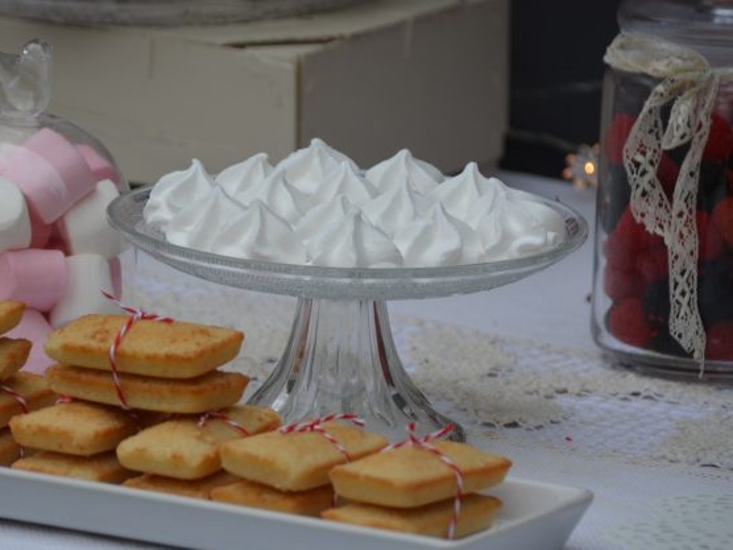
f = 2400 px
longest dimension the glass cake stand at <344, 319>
approx. 0.24 m
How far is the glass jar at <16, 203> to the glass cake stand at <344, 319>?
approx. 0.18 m
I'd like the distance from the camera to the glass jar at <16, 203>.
approx. 1.24 m
